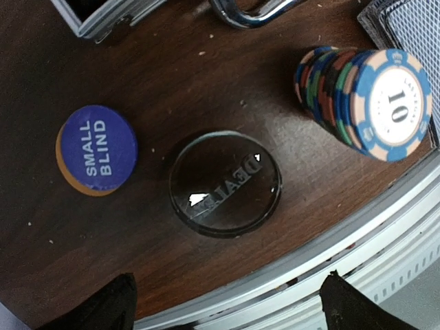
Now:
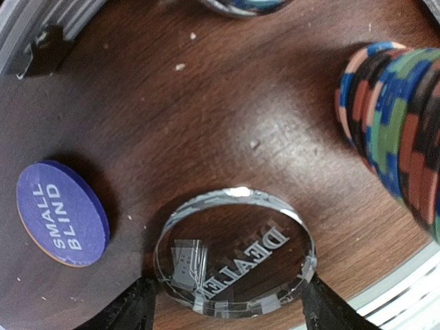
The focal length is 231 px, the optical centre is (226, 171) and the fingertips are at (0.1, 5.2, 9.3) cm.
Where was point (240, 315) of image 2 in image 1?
[226, 235]
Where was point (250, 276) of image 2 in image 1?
[235, 197]
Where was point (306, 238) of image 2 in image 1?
[274, 167]
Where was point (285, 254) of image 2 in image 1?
[260, 181]
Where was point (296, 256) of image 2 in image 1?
[268, 184]
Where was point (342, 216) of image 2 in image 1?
[300, 159]
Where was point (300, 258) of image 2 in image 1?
[271, 185]
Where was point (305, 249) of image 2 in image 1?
[274, 178]
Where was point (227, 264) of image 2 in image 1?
[220, 184]
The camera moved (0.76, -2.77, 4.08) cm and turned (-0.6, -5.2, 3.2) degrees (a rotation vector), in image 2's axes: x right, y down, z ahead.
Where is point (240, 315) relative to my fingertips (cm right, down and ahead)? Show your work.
In image 1: (226, 235)
Lens distortion: too large to triangulate
Depth by eye ≈ 8.7 cm
Right of the camera ≈ 0.6 cm
Down from the camera ≈ 6.2 cm
Offset = (right, down, depth) - fingertips = (0.6, 6.2, 8.7) - (0.1, 5.2, 9.3) = (0.5, 1.0, -0.6) cm
Between the fingers? yes
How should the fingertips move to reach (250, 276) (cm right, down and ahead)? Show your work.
In image 1: (235, 197)
Lens distortion: too large to triangulate
Depth by eye ≈ 8.2 cm
Right of the camera ≈ 0.9 cm
Down from the camera ≈ 4.0 cm
Offset = (right, down, depth) - fingertips = (0.9, 4.0, 8.2) - (0.1, 5.2, 9.3) = (0.8, -1.2, -1.1) cm
Between the fingers? maybe
